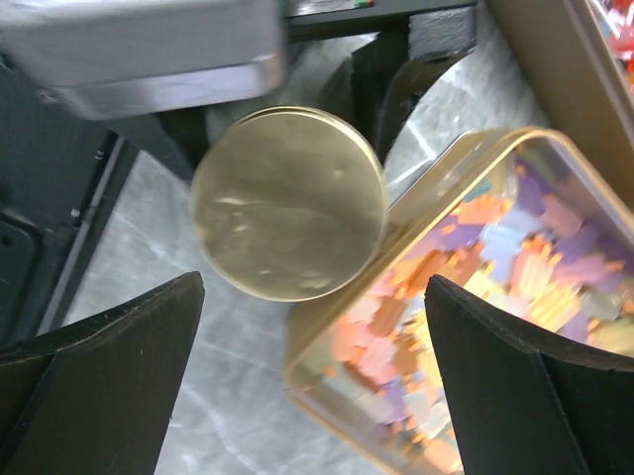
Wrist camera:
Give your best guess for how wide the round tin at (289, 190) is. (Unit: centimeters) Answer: 8.0
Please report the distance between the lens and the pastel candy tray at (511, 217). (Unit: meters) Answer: 0.227
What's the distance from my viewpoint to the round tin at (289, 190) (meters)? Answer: 0.159
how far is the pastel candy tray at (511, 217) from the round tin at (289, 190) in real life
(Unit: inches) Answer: 5.6
